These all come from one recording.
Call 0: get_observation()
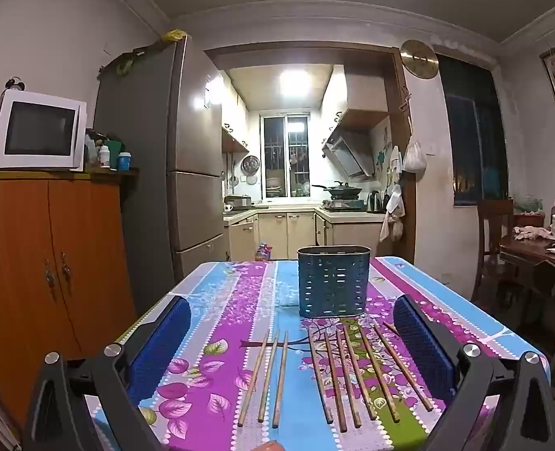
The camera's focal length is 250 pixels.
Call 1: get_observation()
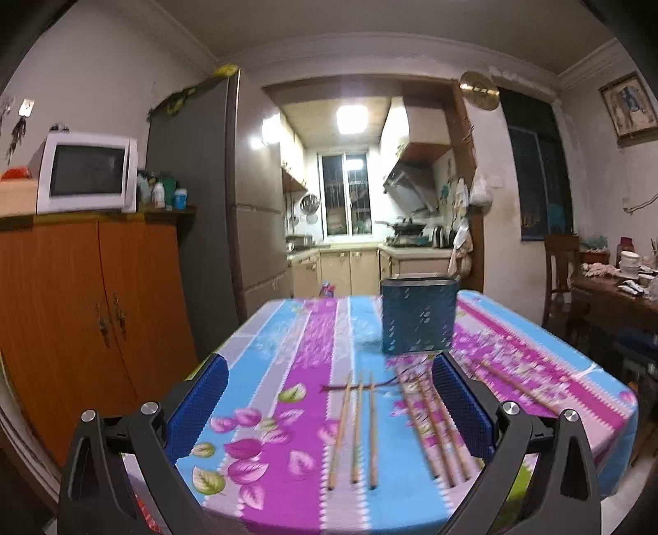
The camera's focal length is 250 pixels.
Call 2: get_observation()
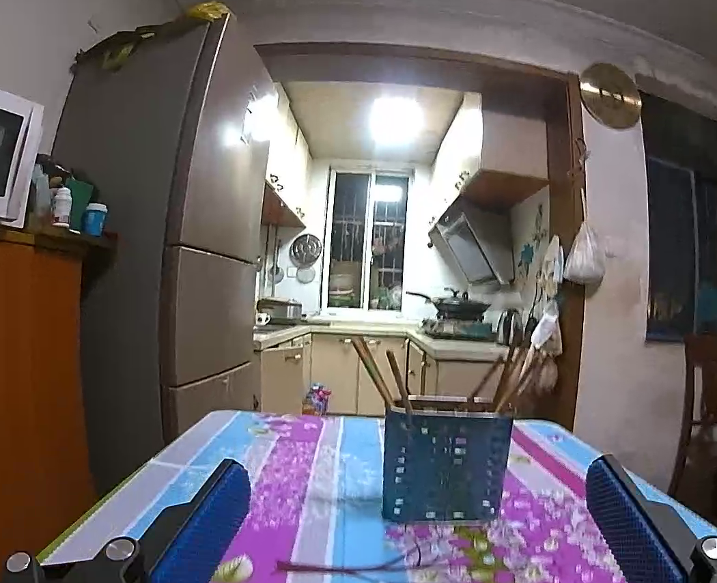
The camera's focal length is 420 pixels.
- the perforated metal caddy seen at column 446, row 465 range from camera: 43 centimeters
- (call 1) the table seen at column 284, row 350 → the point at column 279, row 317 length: 22 centimeters
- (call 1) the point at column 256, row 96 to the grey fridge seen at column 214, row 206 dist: 64 centimeters
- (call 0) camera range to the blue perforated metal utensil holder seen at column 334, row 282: 49 centimeters
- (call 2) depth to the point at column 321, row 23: 168 centimeters
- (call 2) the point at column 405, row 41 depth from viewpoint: 166 centimeters
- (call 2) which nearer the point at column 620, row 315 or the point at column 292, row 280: the point at column 620, row 315
